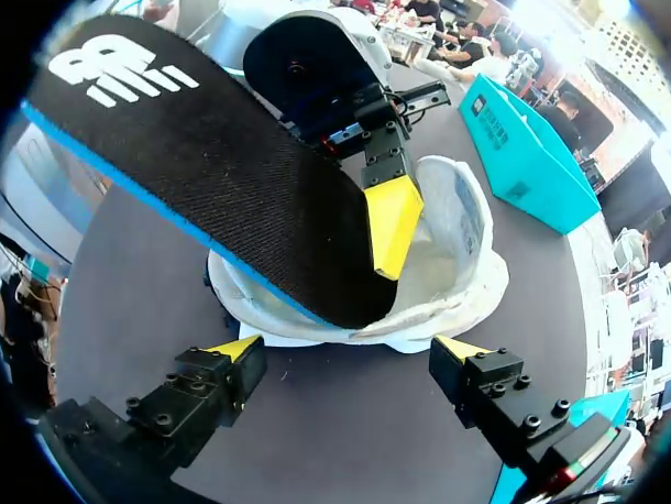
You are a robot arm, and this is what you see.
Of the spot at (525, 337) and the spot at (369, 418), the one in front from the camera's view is the spot at (369, 418).
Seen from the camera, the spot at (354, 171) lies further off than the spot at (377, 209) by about 202mm.
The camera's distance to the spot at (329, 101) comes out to 123mm.
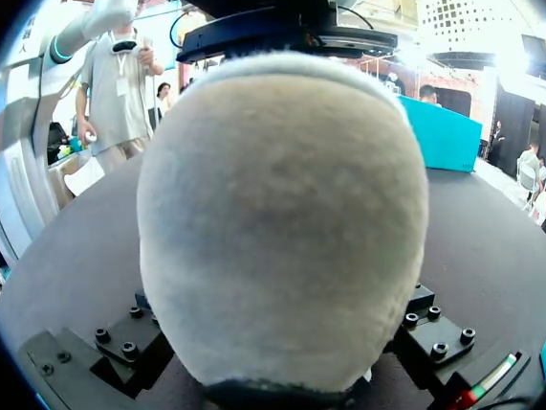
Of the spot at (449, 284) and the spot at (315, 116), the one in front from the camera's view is the spot at (315, 116).
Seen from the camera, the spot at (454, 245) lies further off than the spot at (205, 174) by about 103mm.
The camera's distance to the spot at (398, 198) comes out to 39mm.
